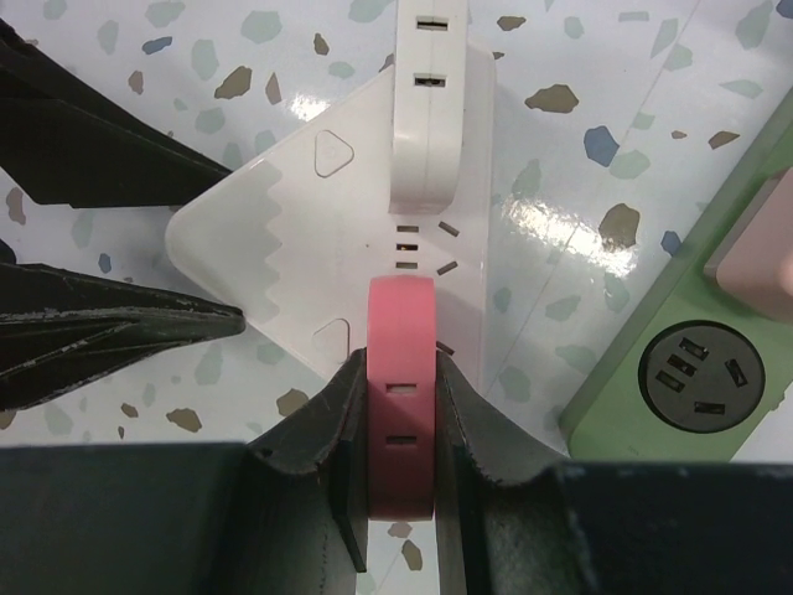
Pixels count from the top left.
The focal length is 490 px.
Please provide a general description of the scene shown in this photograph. A dark gripper holds a pink, plug-like object over a white power strip with a pointed end, into which a white plug-like object appears to be inserted. To the right is a green power strip with a round black socket and a pale pink object on it. The surface beneath is pale with a multicoloured speckled pattern, and two black pointed shapes extend in from the left.
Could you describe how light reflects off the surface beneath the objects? The glossy surface shows bright white glare in places.
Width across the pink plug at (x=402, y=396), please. Something like 0.5 inches.
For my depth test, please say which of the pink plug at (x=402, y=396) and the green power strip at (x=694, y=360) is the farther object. I'd go with the green power strip.
